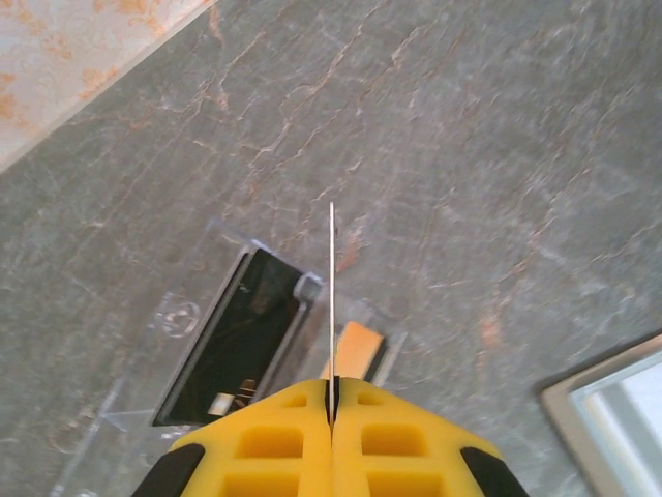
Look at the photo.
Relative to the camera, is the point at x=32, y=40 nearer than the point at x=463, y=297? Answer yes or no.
No.
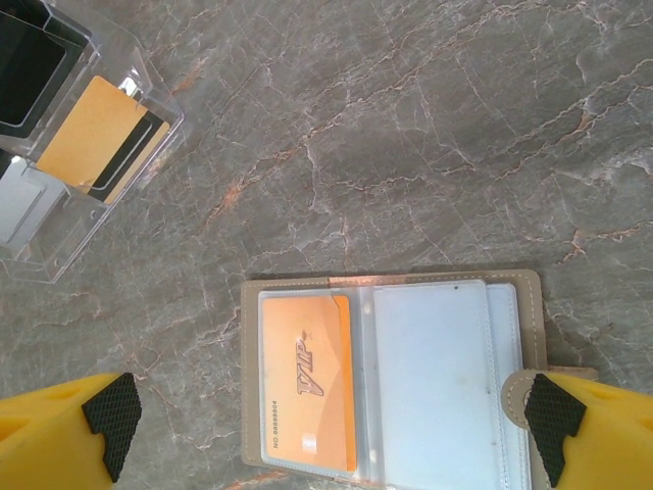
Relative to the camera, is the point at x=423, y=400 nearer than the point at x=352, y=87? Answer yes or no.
Yes.
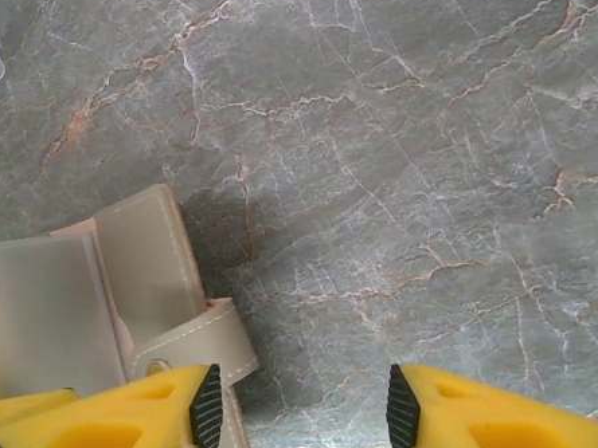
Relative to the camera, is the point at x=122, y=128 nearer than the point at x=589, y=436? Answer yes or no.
No.
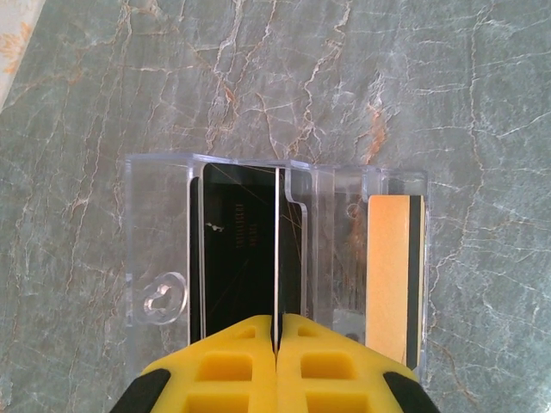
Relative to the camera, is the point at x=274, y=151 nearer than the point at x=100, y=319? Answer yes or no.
Yes.
